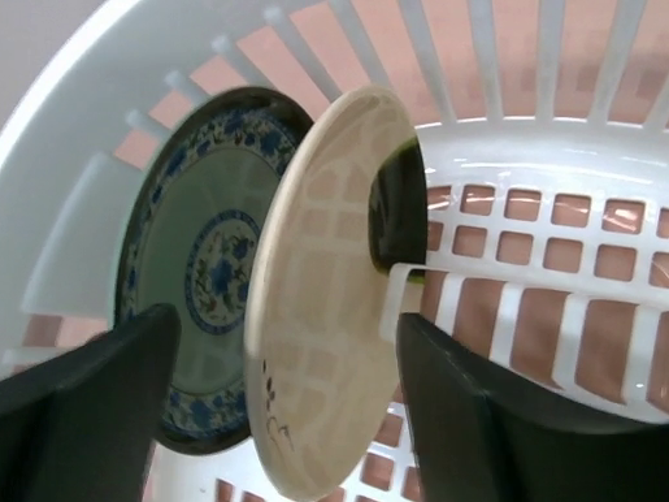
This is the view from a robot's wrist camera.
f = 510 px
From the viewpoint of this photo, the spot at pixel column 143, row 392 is 11.7 cm away.
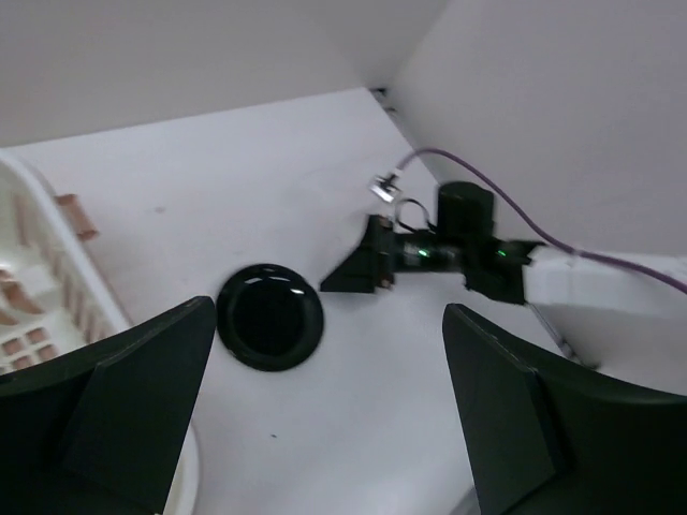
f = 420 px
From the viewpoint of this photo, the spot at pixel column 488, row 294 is 50.4 cm away.
